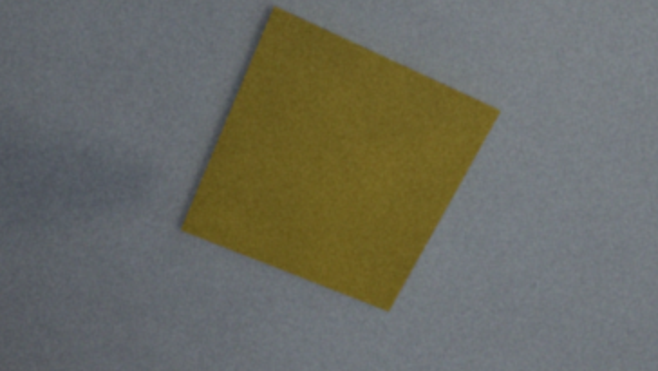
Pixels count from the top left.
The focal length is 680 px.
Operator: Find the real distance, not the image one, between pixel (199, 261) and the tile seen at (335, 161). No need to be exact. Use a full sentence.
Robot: Measured in 3D, the distance from pixel (199, 261) to the tile seen at (335, 161) is 7 centimeters.
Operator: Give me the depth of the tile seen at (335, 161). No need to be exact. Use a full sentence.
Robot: In this image, the depth of the tile seen at (335, 161) is roughly 25 centimeters.
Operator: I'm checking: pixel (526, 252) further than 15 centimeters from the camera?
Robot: Yes
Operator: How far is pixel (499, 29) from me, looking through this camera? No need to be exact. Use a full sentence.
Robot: Pixel (499, 29) lies at roughly 24 centimeters from the camera.
